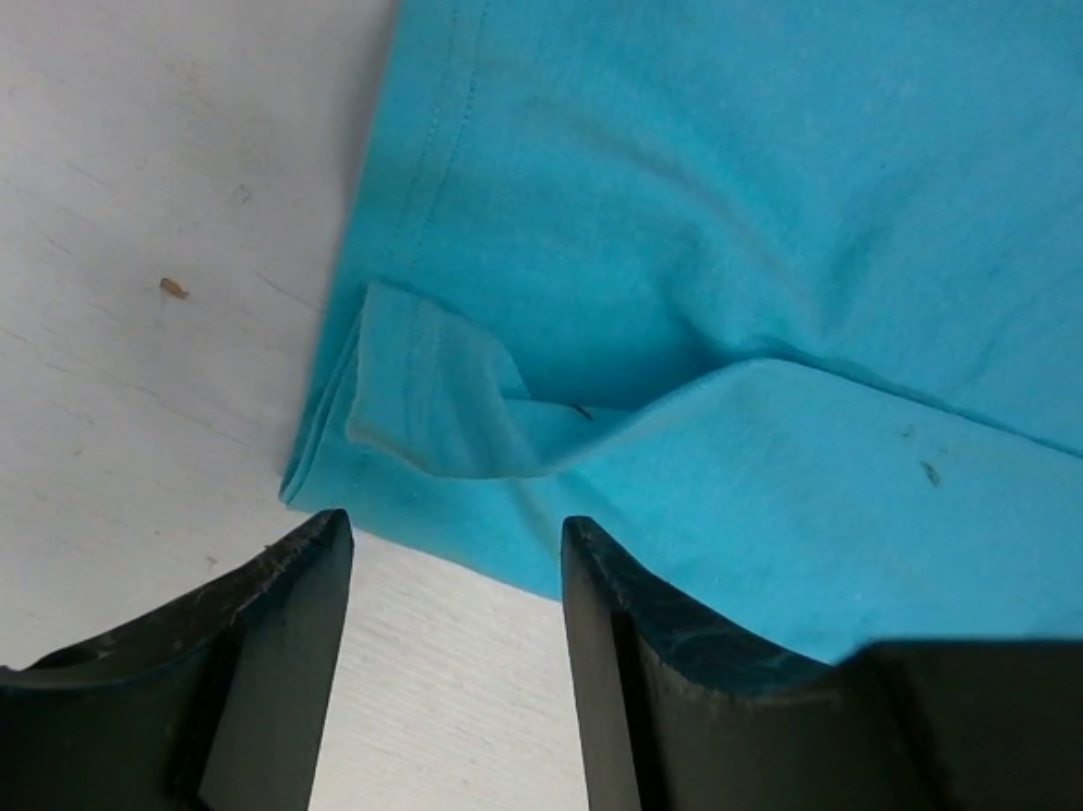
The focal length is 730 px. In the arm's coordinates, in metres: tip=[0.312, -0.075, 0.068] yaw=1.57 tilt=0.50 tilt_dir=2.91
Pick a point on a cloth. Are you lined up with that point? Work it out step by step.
Cloth: pixel (711, 277)
Going straight down, the gripper lands at: (436, 434)
Offset right in the picture ≈ 0.070 m
Offset up in the picture ≈ 0.042 m
Picture right, in the arm's axes = (cos(yaw), sin(yaw)) = (cos(1.57), sin(1.57)) = (0.001, 1.000)
Picture up, in the arm's axes = (-sin(yaw), cos(yaw)) = (-1.000, 0.001)
Move = offset right · picture right + offset up · picture up = 0.070 · (0.001, 1.000) + 0.042 · (-1.000, 0.001) = (-0.042, 0.070) m
New position = tip + move = (0.312, -0.075) + (-0.042, 0.070) = (0.270, -0.005) m
Length of the move = √((-0.042)² + 0.070²) = 0.082 m
Lined up (within 0.02 m)? 0.082 ≥ 0.02, so no
